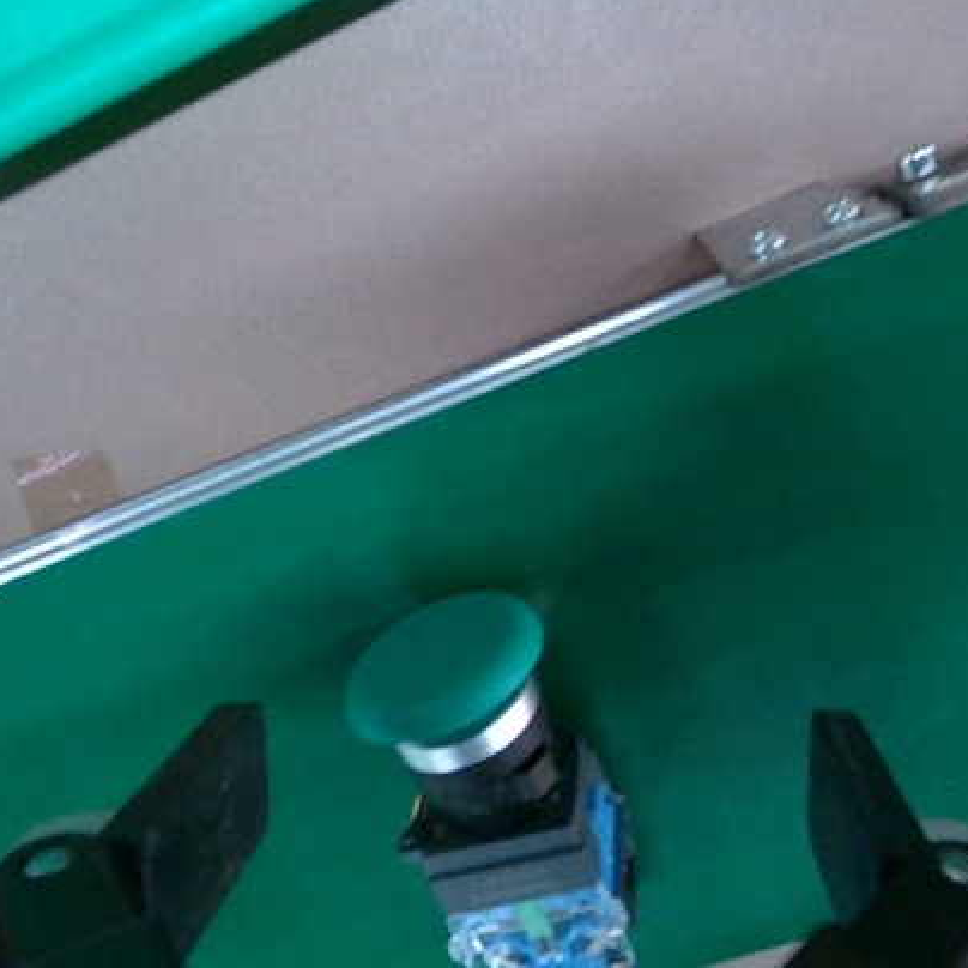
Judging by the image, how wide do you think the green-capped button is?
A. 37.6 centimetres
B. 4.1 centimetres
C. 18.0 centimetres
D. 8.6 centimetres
B. 4.1 centimetres
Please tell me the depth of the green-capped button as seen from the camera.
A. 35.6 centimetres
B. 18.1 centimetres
B. 18.1 centimetres
